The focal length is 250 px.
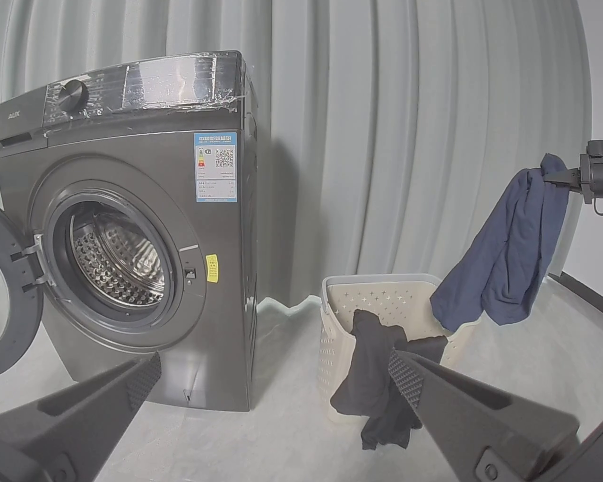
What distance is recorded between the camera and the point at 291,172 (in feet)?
2.93

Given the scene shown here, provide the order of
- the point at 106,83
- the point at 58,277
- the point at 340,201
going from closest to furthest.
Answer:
1. the point at 106,83
2. the point at 58,277
3. the point at 340,201

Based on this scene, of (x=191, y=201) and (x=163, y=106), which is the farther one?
(x=191, y=201)

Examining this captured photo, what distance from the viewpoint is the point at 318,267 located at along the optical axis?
44.48 inches

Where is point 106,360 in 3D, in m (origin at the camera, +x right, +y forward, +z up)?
(-0.503, 0.485, -0.325)

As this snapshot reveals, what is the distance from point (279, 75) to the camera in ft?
2.62

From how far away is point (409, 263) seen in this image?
3.715 ft

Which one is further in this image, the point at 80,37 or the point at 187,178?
the point at 80,37

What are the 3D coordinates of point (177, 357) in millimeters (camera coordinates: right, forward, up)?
(-278, 491, -275)

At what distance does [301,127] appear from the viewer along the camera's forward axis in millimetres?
823

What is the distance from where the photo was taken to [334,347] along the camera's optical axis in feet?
1.75

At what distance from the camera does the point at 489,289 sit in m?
0.47

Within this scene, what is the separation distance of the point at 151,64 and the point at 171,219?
0.26 metres

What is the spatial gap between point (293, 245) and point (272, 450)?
27.70 inches

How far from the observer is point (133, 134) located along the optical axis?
0.31 m

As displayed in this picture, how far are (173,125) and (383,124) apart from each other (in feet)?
2.77

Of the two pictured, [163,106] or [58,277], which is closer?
[163,106]

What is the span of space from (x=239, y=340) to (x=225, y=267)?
0.18m

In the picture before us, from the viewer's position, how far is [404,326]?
777mm

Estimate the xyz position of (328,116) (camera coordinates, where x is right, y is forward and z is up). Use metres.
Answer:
(0.116, 0.901, 0.487)

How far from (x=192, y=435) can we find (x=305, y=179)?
904 millimetres

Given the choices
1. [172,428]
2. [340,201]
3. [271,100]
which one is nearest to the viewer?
[172,428]

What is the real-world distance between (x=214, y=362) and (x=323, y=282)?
1.123 ft
